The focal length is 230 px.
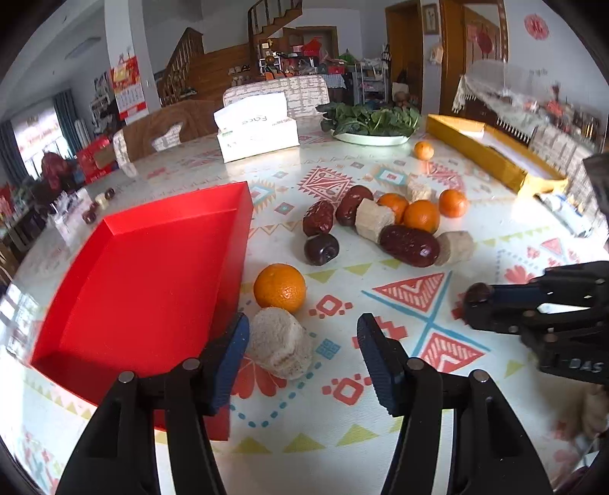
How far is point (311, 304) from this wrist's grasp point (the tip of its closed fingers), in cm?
3.9

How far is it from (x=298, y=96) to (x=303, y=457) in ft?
3.255

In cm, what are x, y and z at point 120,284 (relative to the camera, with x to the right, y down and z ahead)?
(-20.1, 3.0, 19.7)

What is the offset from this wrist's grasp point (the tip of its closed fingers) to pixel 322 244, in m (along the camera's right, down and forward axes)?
(0.014, -0.044, 0.051)

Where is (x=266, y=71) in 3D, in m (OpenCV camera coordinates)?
(-0.413, -2.058, 1.972)

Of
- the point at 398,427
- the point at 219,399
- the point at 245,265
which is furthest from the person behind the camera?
the point at 245,265

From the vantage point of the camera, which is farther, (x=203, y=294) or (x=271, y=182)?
(x=271, y=182)

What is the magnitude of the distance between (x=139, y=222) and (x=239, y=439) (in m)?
0.284

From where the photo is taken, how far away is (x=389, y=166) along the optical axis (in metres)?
0.317

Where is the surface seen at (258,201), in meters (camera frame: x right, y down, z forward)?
(-0.055, -0.066, 0.274)

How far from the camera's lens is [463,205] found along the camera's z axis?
20.4 centimetres

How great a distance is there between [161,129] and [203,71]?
347.9cm

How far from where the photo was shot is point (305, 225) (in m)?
0.203

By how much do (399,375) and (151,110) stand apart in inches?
112.55

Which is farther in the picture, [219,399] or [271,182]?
[271,182]

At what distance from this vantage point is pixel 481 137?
45.3 cm

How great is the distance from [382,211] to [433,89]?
315.0 centimetres

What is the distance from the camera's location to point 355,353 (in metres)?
0.139

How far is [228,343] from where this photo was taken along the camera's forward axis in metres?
0.086

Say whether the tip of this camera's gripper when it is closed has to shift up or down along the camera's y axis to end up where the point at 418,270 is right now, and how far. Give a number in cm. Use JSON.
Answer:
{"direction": "up", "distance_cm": 2.3}

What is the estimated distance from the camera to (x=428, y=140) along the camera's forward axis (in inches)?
16.19

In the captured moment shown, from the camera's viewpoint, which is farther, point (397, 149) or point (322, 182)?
point (397, 149)

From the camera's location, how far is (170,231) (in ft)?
0.814

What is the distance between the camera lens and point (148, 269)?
0.680 feet

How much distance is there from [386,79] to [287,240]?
4.156 m

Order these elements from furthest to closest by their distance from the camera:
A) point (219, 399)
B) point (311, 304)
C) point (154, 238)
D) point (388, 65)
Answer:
point (388, 65)
point (154, 238)
point (311, 304)
point (219, 399)

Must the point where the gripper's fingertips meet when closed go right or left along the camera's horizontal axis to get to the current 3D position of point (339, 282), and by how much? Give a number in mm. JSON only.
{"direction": "right", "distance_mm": 28}
